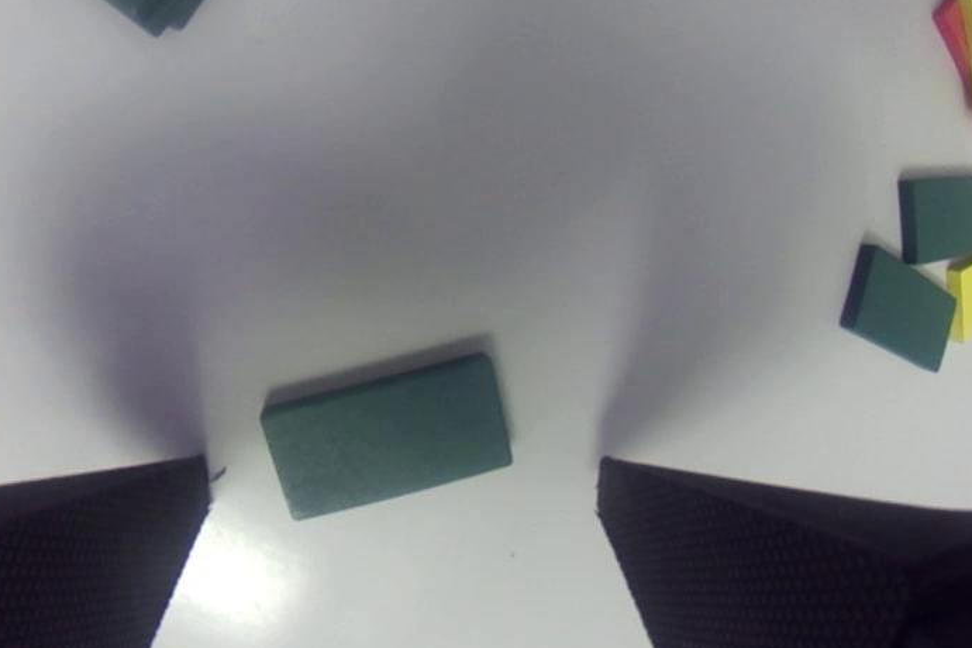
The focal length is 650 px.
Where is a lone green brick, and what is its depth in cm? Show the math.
Pixel: (385, 433)
Endpoints: (275, 466), (501, 408)
Apparent span = √((501 - 275)² + (466 - 408)²) = 233 px
Actual span ≈ 4.2 cm
Depth = focal length × actual span / apparent span = 650 × 4.2 / 233 = 11.7 cm
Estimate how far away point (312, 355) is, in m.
0.115
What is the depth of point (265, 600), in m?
0.120
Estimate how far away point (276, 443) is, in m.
0.110
